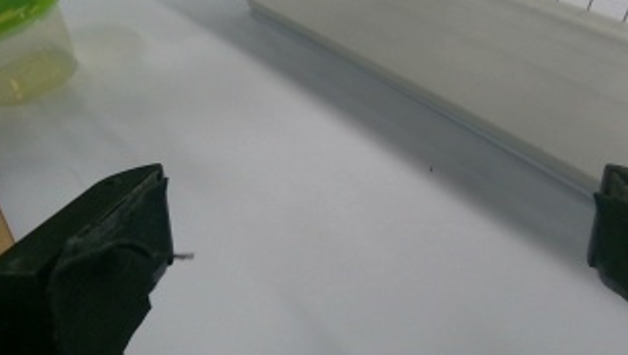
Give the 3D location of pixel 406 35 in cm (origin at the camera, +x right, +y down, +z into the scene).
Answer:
(6.9, -10.5, 32.0)

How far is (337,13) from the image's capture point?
352 mm

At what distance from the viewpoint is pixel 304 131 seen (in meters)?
0.29

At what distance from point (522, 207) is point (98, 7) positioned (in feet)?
1.38

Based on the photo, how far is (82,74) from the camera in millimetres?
360

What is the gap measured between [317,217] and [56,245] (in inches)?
7.38

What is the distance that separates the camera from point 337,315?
21.1cm

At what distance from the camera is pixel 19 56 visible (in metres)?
0.32

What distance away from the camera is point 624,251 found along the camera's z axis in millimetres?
78

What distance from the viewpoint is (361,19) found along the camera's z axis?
34.1cm

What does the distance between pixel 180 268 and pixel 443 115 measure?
0.597 feet

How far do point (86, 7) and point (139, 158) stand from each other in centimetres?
24.0

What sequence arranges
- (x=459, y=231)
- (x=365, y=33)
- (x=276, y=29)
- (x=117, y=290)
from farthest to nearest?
(x=276, y=29)
(x=365, y=33)
(x=459, y=231)
(x=117, y=290)

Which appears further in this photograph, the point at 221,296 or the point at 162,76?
the point at 162,76

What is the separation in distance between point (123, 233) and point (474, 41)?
29.3 cm

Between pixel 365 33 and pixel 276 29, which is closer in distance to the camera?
pixel 365 33

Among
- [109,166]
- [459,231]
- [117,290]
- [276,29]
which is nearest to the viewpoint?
[117,290]

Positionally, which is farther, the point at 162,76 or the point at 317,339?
the point at 162,76

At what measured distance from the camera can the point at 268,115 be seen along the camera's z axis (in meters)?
0.31

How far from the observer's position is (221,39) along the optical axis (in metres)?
0.37

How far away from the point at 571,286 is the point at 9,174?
0.33 m

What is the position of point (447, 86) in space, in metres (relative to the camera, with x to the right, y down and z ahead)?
(0.086, -0.058, 0.278)

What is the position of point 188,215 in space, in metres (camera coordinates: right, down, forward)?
(-0.071, 0.021, 0.258)
